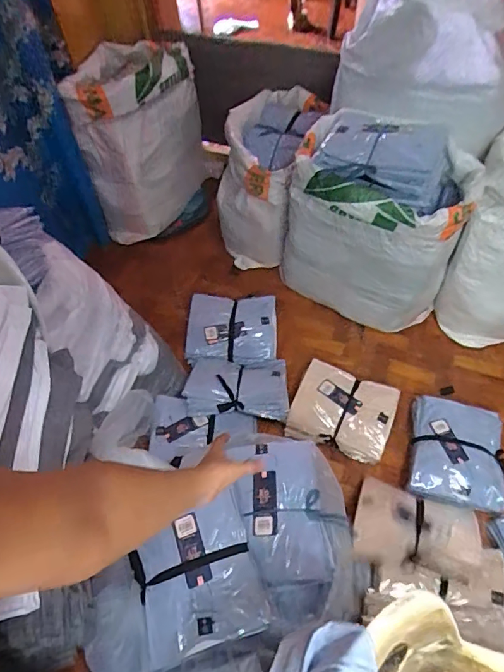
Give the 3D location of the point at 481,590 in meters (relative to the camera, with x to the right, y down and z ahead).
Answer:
(0.471, 0.522, 0.949)

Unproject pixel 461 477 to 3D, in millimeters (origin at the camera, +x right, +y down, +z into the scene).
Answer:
(494, 334, 1092)

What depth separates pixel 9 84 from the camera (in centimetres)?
128.6

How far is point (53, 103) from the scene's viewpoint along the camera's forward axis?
4.248 ft

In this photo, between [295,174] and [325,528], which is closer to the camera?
[325,528]

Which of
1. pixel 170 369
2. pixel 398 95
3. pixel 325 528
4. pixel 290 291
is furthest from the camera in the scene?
pixel 290 291

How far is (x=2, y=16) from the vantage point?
1073 millimetres

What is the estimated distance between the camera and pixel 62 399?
0.729m

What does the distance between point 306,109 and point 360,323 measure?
27.59 inches

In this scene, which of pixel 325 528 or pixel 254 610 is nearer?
pixel 254 610

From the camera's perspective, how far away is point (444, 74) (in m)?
1.036

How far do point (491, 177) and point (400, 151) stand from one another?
0.724 feet

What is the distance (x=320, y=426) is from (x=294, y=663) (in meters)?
0.848

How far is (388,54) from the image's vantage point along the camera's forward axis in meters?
1.033

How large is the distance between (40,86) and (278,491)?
46.84 inches

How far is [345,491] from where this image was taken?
1190 mm

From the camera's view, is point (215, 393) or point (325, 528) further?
point (215, 393)

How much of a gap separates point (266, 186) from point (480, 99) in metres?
0.544

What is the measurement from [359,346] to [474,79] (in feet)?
2.388

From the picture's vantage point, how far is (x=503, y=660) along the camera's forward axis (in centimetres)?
64.8

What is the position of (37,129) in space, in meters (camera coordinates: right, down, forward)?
(-0.637, -0.612, 1.376)

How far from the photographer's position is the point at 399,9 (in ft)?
3.123

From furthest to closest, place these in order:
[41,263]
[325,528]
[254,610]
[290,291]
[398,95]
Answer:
1. [290,291]
2. [398,95]
3. [41,263]
4. [325,528]
5. [254,610]
